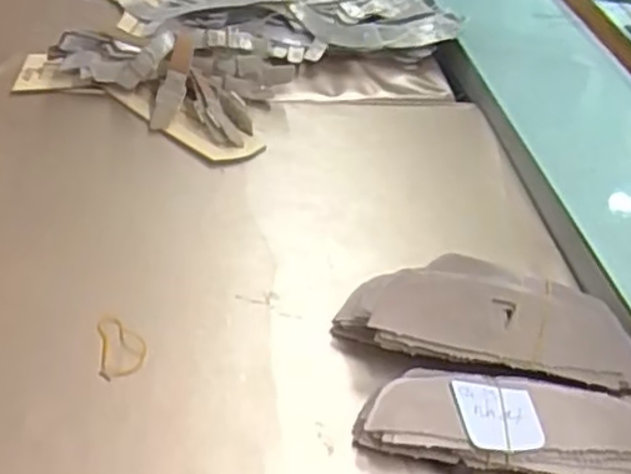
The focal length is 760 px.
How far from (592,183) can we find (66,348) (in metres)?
0.862

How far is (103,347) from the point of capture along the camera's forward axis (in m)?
0.523

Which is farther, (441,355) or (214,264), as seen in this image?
(214,264)

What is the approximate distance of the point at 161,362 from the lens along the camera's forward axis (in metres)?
0.523

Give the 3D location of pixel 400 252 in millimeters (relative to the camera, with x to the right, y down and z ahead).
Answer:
(71, 12, 641)

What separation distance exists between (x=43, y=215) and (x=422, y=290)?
0.310 meters

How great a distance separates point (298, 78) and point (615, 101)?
18.81 inches

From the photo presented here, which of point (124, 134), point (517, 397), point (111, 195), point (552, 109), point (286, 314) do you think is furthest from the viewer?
point (552, 109)

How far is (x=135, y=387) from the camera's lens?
502 millimetres

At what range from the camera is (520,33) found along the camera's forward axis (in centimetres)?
104.5

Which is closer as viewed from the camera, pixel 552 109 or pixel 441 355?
pixel 441 355

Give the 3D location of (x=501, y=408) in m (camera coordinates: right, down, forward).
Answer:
(0.121, 0.111, 0.506)

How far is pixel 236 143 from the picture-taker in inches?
27.30

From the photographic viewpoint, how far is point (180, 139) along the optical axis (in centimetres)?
70.0

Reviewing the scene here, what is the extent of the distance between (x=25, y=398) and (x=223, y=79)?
373mm

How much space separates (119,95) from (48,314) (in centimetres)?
27.4

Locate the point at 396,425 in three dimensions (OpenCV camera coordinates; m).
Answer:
(0.051, 0.119, 0.488)

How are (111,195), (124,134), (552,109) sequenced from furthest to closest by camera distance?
(552,109) > (124,134) > (111,195)

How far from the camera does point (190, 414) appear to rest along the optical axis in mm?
494

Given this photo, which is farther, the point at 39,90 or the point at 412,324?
the point at 39,90

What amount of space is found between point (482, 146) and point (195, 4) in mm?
358

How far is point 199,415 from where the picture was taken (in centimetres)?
49.5

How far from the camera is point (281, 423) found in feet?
1.653
